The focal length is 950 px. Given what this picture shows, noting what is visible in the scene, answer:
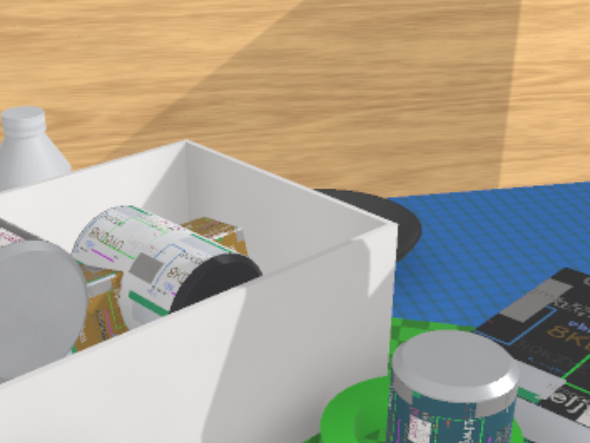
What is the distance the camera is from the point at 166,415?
0.474 meters

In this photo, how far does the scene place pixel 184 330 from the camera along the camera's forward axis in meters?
0.464

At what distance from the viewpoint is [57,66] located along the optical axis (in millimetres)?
993

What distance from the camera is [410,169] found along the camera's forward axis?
1.139m

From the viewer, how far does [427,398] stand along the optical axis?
38.5 cm

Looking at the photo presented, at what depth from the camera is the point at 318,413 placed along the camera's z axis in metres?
0.565

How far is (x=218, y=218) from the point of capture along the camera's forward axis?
68.4 centimetres

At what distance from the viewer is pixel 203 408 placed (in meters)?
0.492

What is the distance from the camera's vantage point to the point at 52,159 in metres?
0.678
